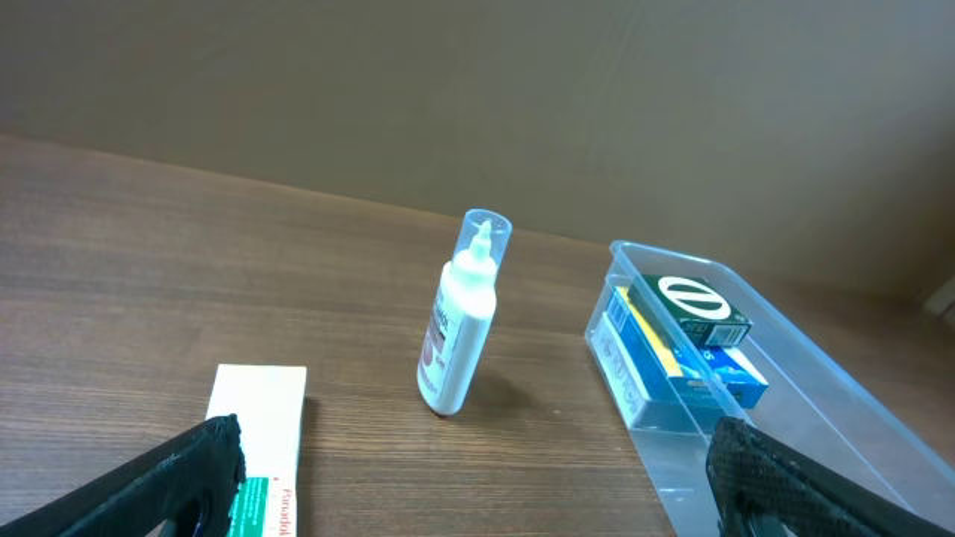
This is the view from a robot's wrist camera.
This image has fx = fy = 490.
Give me the position of the small white bottle, taking the gripper's closed fingertip point as the reference, in inches along the camera axes (x right, y down, z forward).
[-0.3, -0.6, 7.6]

